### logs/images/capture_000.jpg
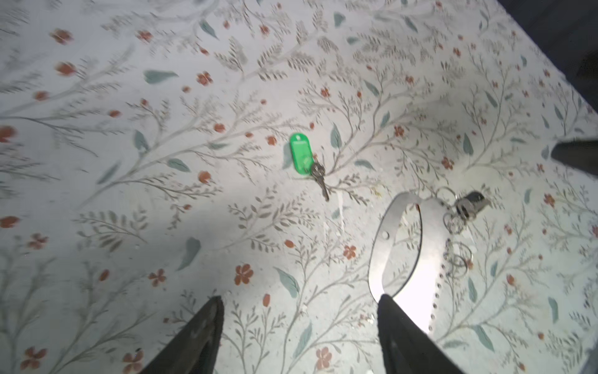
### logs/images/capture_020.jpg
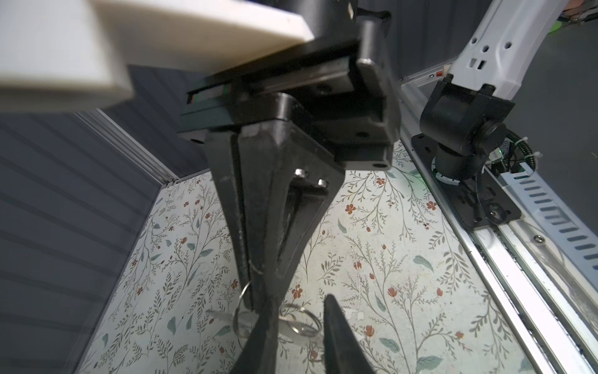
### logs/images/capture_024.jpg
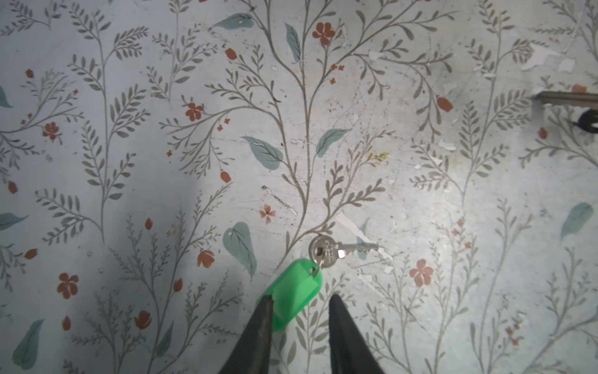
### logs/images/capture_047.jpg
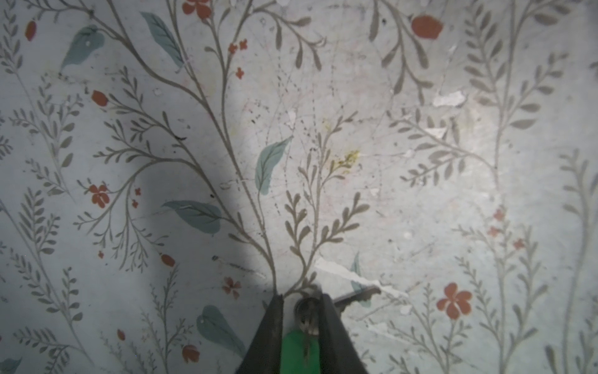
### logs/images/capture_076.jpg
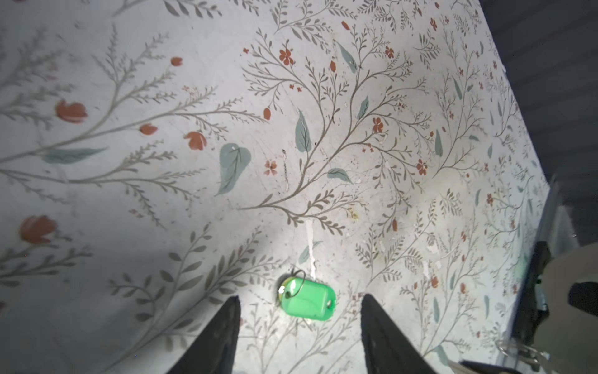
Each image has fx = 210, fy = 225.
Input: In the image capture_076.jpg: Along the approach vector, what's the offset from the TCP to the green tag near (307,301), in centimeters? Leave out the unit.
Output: 3.5
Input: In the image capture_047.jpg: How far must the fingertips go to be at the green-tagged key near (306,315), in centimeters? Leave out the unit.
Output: 1.1
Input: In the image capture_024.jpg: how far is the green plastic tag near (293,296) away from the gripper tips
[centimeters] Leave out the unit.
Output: 3.8
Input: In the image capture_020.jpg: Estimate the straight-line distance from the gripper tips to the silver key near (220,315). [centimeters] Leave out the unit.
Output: 33.9
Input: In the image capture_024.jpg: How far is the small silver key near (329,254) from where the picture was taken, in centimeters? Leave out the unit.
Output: 13.4
